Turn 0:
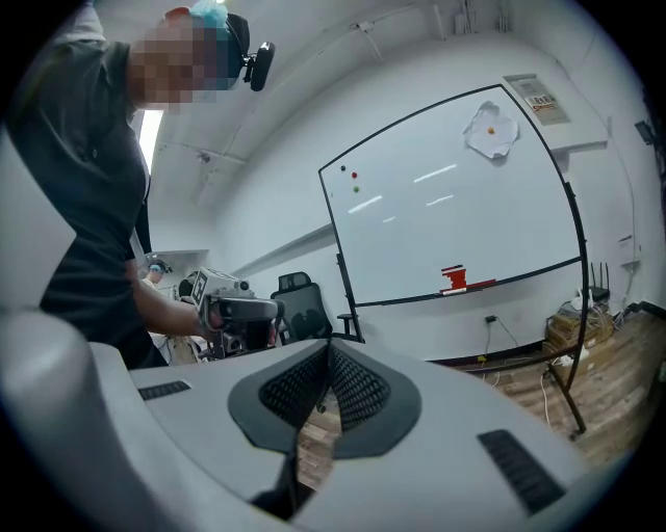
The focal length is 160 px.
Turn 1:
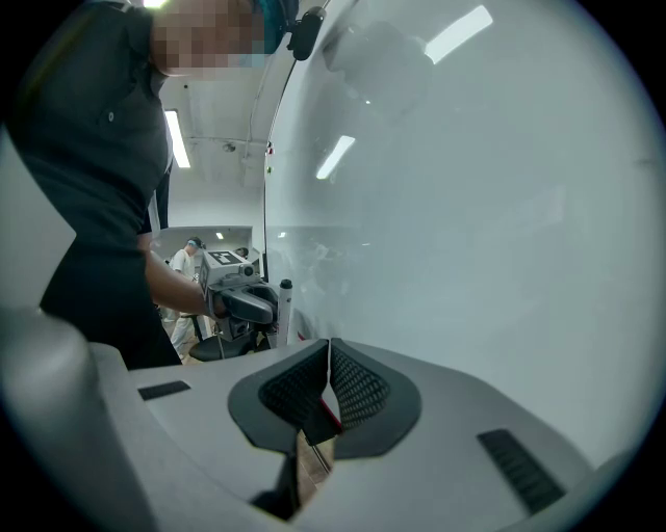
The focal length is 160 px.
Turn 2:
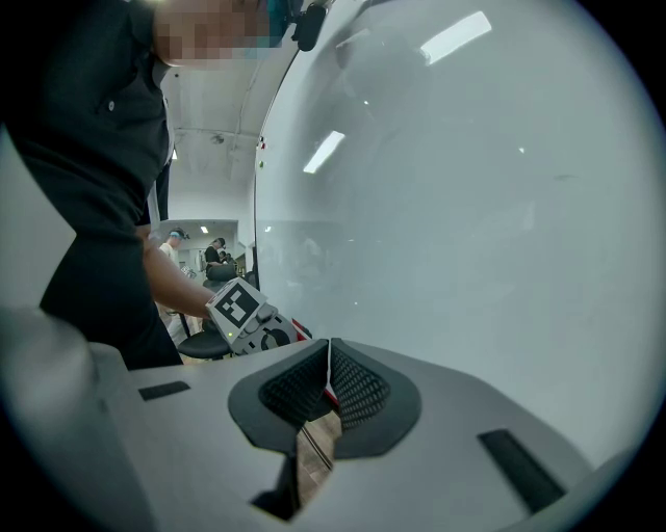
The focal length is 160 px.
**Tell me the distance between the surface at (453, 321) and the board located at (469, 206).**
Roughly 0.07 metres.

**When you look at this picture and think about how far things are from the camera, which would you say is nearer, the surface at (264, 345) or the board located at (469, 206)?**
Closer: the board located at (469, 206)

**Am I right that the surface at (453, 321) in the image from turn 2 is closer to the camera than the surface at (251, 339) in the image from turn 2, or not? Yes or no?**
yes

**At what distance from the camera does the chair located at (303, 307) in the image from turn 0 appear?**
Depth: 1.48 metres.

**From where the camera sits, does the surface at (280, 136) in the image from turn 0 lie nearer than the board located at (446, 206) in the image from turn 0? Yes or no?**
no

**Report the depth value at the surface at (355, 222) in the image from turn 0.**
About 0.85 metres.

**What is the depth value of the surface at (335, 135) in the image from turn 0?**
Looks like 1.27 metres.

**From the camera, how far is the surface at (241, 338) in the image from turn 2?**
Depth: 0.22 metres.

